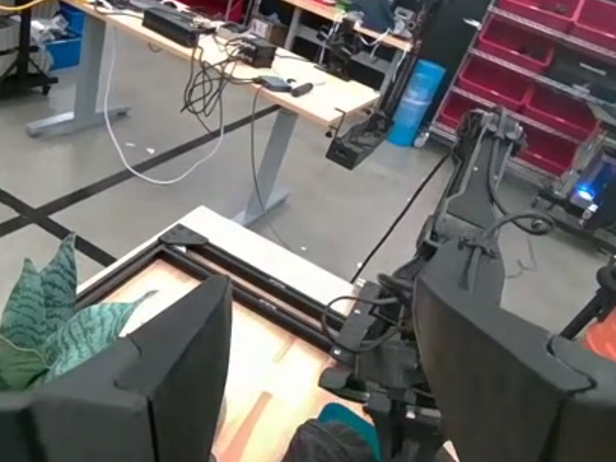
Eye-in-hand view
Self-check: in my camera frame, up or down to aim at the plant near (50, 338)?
down

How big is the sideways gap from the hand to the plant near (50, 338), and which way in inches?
7.6in left

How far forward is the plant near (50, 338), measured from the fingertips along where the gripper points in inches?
9.1in

